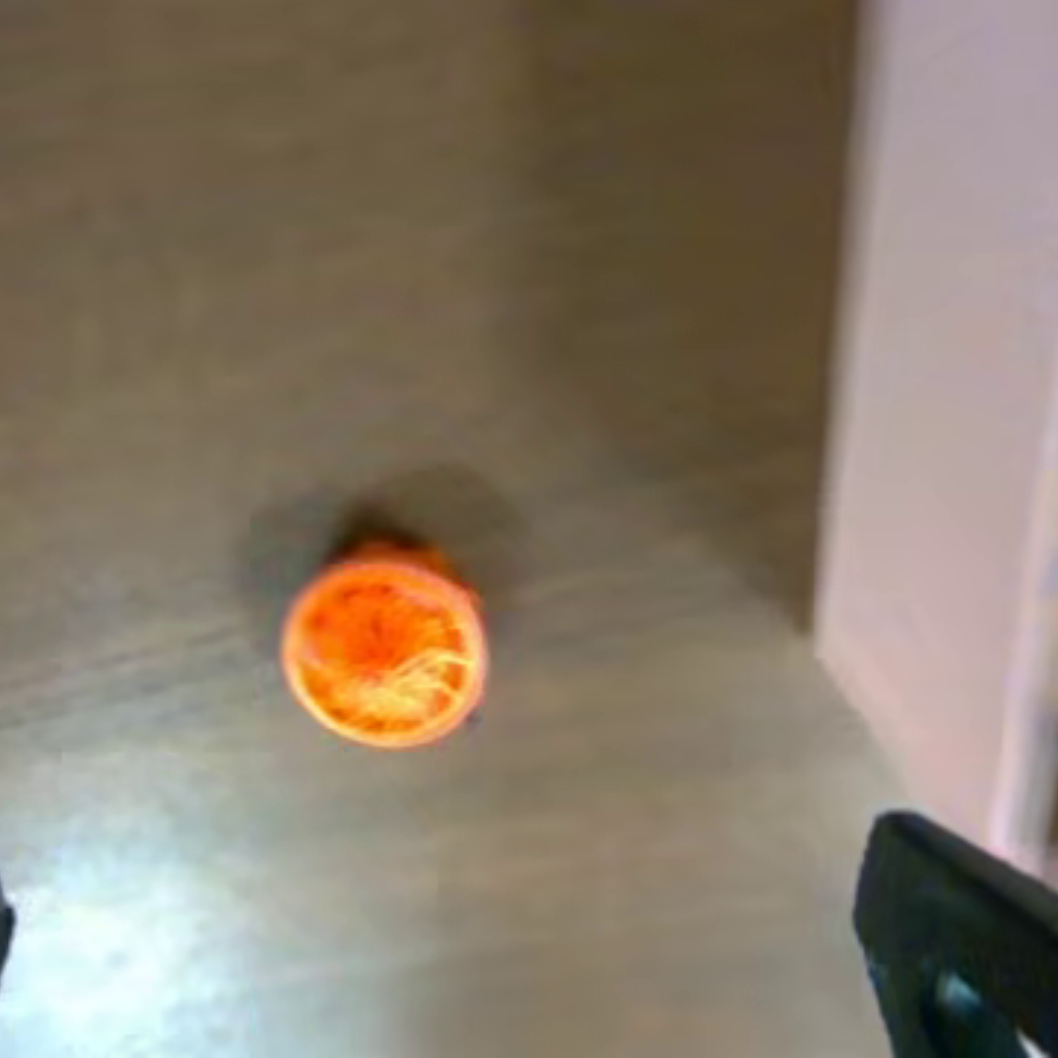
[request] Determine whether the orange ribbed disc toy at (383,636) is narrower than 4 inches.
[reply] yes
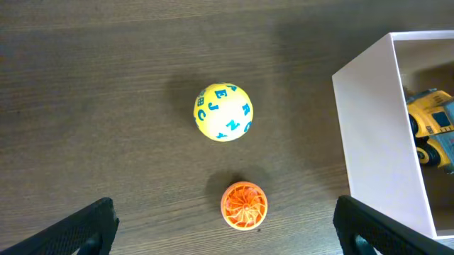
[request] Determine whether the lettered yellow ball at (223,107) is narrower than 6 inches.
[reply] yes
